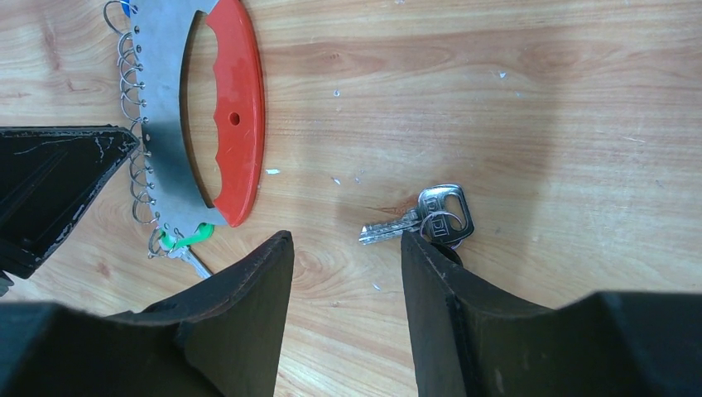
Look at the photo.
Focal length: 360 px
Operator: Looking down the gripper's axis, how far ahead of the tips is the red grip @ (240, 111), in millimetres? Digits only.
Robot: 66
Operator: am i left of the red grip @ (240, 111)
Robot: No.
